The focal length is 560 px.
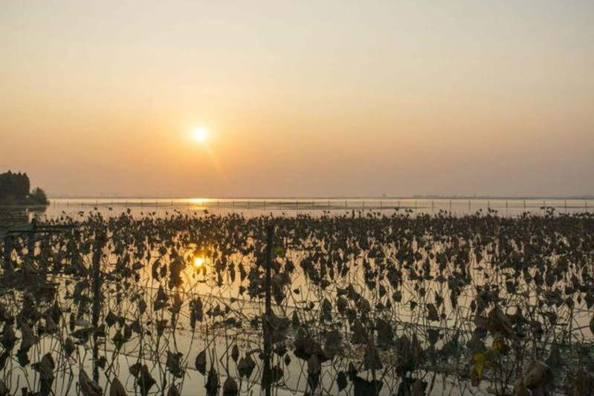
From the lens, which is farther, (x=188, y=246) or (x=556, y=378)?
(x=188, y=246)

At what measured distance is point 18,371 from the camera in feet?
25.4

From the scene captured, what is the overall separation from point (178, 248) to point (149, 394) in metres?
16.4

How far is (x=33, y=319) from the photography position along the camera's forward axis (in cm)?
802

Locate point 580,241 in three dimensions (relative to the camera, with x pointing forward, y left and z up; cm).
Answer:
(2638, -1324, -203)

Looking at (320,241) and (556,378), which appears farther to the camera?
(320,241)

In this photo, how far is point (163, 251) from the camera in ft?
62.3

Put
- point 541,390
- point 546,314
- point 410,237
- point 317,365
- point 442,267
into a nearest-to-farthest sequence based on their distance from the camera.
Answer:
point 541,390, point 317,365, point 546,314, point 442,267, point 410,237

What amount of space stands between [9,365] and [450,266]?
44.7 feet

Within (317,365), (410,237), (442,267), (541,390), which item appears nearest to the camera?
(541,390)

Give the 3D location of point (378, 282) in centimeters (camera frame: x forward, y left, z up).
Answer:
(1603, -230, -240)

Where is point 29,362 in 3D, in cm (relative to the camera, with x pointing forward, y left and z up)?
(813, 386, -237)

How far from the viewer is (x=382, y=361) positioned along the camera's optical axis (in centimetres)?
835

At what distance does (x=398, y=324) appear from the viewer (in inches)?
426

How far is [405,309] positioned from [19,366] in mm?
7804

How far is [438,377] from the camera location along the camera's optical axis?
771cm

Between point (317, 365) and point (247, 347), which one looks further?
point (247, 347)

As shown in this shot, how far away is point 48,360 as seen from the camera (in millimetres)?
5930

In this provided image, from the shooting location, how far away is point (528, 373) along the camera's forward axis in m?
3.67

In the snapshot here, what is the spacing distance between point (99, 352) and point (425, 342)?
517 centimetres

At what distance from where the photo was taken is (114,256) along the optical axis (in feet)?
76.3

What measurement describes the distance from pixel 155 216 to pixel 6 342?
190ft

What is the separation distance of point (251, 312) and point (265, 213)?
64.4 m
